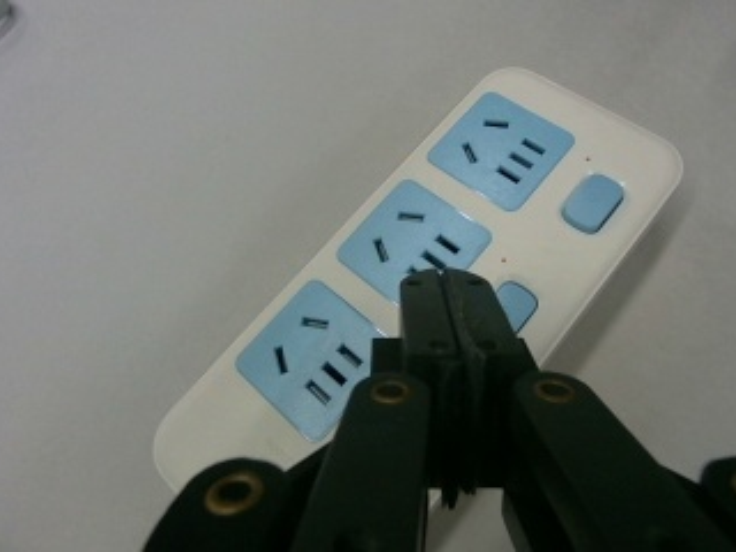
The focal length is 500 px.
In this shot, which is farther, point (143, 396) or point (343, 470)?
point (143, 396)

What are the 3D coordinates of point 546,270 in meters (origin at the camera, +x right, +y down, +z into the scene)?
(0.050, -0.002, 0.136)

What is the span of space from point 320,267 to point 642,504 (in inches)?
4.39

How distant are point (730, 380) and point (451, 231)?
9.4 centimetres

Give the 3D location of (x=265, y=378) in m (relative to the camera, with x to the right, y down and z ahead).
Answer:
(-0.028, 0.028, 0.139)

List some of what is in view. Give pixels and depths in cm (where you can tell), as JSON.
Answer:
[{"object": "switch", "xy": [516, 307]}, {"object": "strip", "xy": [626, 173], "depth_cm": 14.2}]

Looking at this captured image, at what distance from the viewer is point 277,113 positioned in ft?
0.706

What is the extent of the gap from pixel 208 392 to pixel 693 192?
0.561ft

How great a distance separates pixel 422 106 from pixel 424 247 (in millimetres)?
83

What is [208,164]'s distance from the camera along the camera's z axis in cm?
21.1

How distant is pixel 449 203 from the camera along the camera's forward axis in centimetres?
14.9

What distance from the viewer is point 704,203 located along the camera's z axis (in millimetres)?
163

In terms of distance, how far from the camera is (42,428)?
7.05 inches

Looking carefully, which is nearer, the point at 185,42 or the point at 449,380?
the point at 449,380

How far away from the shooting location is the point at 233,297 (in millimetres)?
185

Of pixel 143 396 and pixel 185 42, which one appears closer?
pixel 143 396

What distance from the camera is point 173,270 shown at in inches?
7.65

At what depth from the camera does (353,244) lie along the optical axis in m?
0.150
